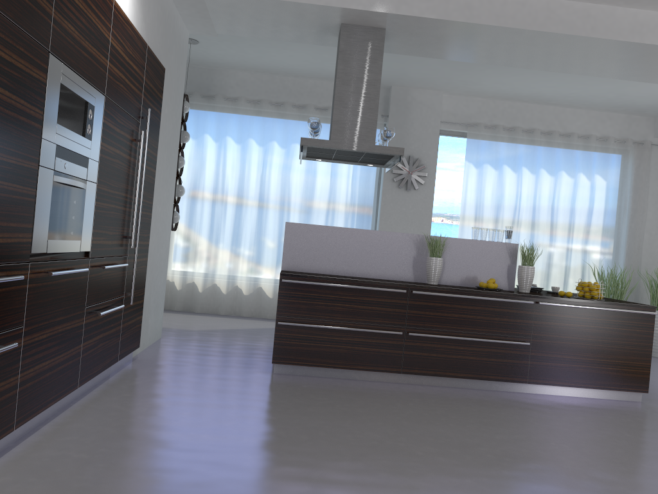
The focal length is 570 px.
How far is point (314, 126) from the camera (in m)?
5.412
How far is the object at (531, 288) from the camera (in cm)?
562.0
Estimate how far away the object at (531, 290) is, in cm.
562.0
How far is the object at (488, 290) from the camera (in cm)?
514.1
